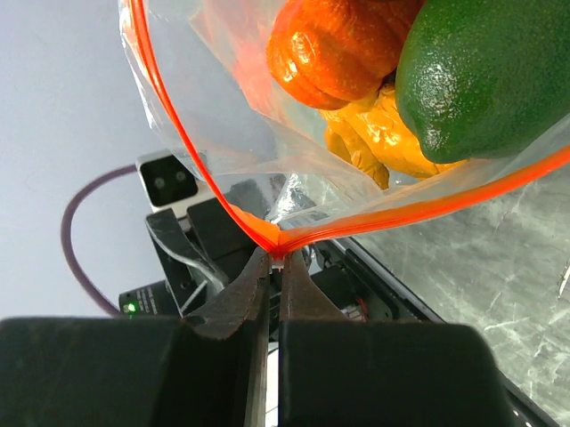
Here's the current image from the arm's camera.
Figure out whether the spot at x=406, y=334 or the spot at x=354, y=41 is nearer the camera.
spot at x=406, y=334
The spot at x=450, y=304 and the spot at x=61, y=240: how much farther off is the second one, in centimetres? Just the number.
26.1
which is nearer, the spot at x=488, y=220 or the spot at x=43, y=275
spot at x=488, y=220
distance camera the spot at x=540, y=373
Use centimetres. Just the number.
26.0
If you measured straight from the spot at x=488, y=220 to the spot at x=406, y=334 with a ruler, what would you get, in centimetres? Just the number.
26.4
